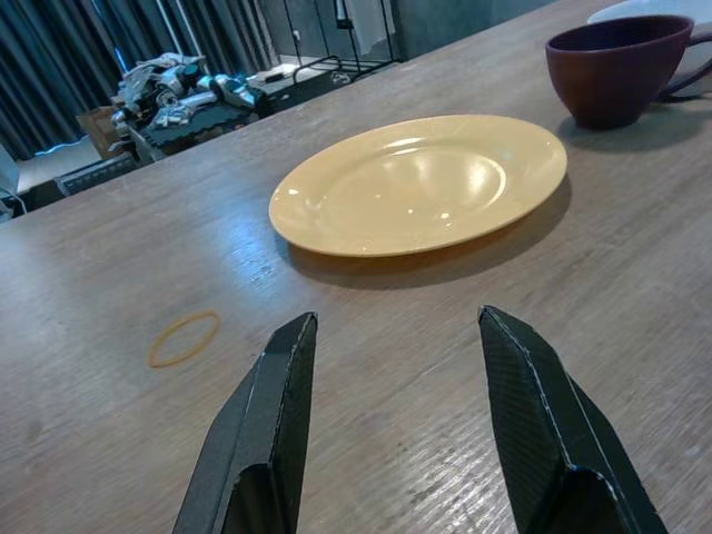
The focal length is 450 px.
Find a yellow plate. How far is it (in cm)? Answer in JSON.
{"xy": [376, 177], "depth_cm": 36.4}
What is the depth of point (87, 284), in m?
0.340
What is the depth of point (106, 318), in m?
0.296
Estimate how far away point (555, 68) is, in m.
0.338
